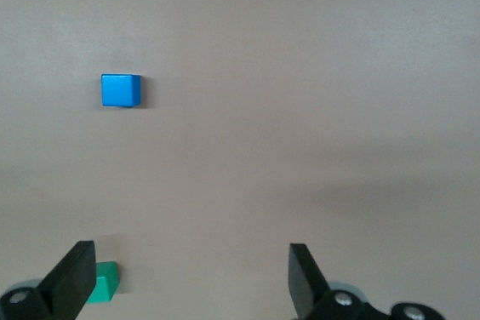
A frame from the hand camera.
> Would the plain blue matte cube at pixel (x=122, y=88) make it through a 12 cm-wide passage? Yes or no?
yes
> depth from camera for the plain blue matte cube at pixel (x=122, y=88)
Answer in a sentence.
The camera is 51.1 cm from the plain blue matte cube at pixel (x=122, y=88).
